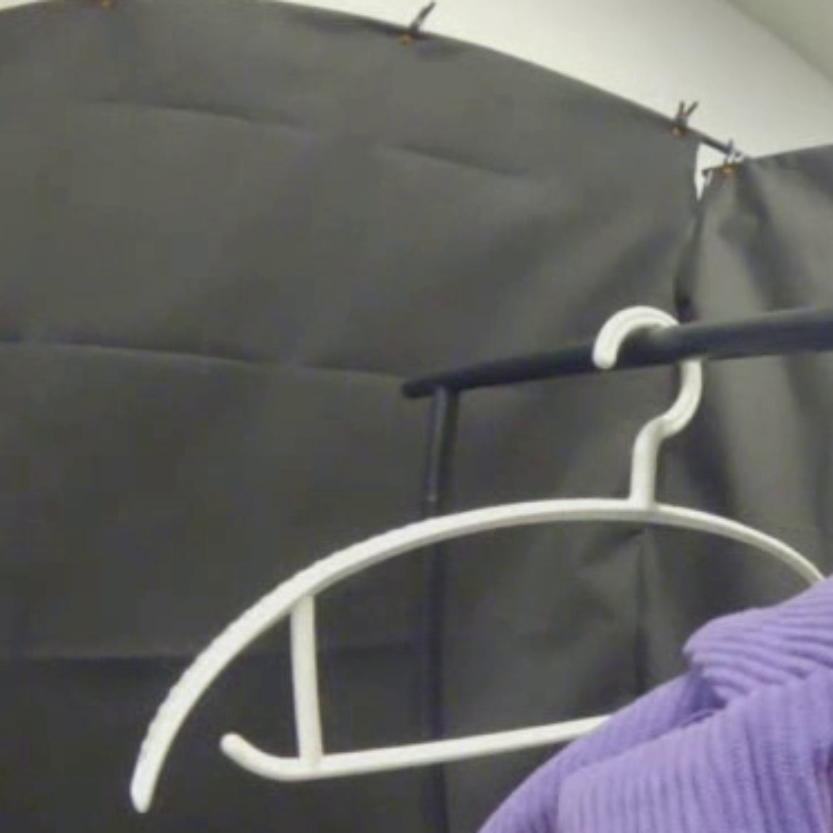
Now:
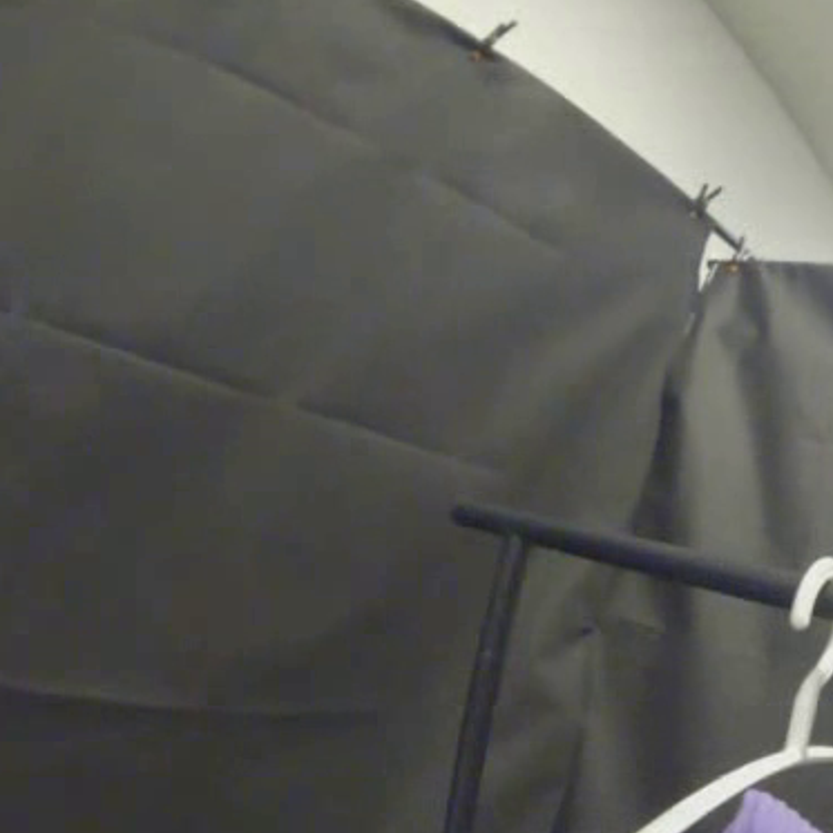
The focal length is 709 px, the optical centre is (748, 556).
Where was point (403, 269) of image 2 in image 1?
[382, 229]
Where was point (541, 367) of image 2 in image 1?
[542, 290]
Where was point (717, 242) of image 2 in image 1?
[708, 151]
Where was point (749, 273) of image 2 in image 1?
[742, 172]
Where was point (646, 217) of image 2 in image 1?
[623, 141]
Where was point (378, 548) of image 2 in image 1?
[412, 478]
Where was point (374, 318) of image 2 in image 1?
[364, 276]
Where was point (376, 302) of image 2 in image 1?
[363, 263]
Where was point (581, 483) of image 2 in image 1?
[609, 391]
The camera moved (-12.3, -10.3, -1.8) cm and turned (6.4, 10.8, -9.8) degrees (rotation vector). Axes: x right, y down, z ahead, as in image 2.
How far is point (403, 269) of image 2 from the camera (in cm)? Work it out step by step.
Same point in image 1: (382, 229)
Lens distortion: too large to triangulate
Depth by eye ≈ 78.1 cm
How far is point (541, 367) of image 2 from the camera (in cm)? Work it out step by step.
Same point in image 1: (542, 290)
Lens distortion: too large to triangulate
Depth by eye ≈ 101.7 cm
